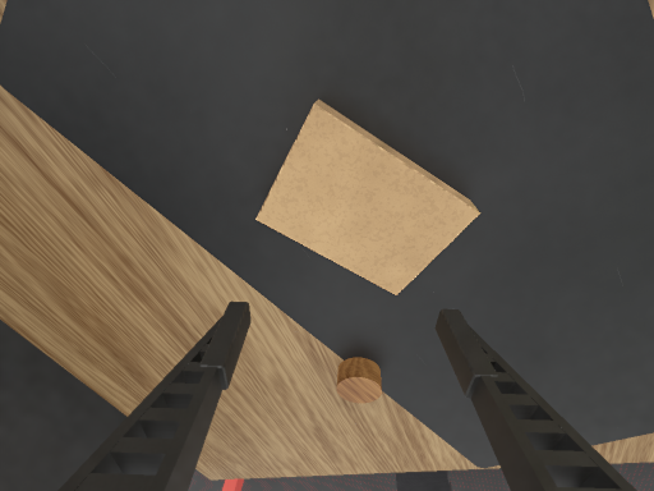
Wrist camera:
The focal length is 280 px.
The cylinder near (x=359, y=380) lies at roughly 0.27 m from the camera.
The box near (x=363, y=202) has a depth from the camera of 0.17 m.
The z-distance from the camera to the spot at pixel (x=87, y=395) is 0.45 m.
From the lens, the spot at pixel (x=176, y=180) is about 0.20 m away.
